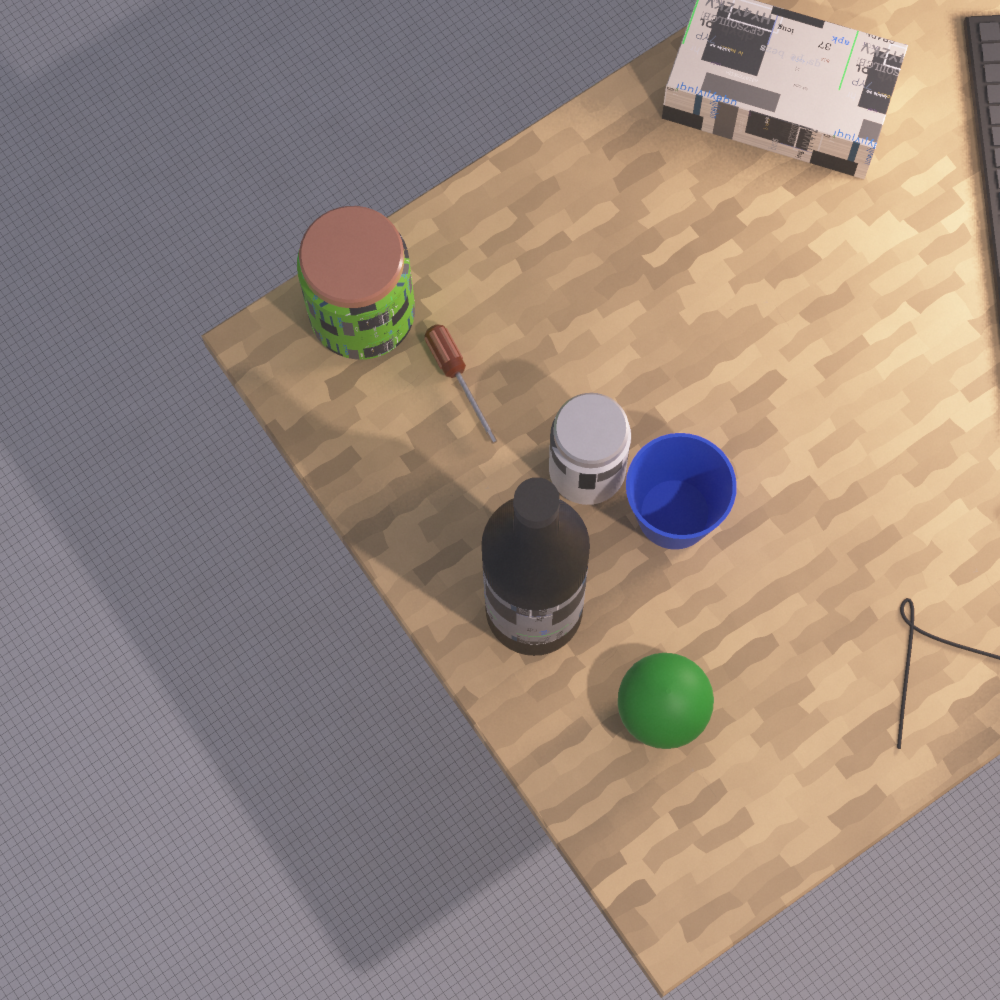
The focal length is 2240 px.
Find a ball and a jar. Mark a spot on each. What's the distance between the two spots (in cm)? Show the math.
Ball: pixel (665, 700), depth: about 164.7 cm
Jar: pixel (589, 448), depth: about 166.5 cm
Gap across the image: about 19.4 cm
Depth gap = 166.5 - 164.7 = 1.8 cm
Total distance = sqrt(gap across the image^2 + depth gap^2) = sqrt(19.4^2 + 1.8^2) = 19.5 cm
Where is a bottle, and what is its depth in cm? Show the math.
Pixel: (535, 569)
Edge pixels: (483, 566), (587, 566)
Size in pixels = 587 - 483 = 104 px
Actual size: about 7.2 cm
Depth = focal length * actual size / size in pixels = 2240 * 7.2 / 104 = 155.1 cm
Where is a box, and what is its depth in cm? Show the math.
Pixel: (784, 82)
Edge pixels: (679, 50), (886, 112)
Size in pixels = sqrt((886 - 679)^2 + (112 - 50)^2) = 216 px
Actual size: about 17.4 cm
Depth = focal length * actual size / size in pixels = 2240 * 17.4 / 216 = 180.4 cm
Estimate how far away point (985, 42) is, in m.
1.860
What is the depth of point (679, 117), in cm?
184.5
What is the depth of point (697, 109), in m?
1.821
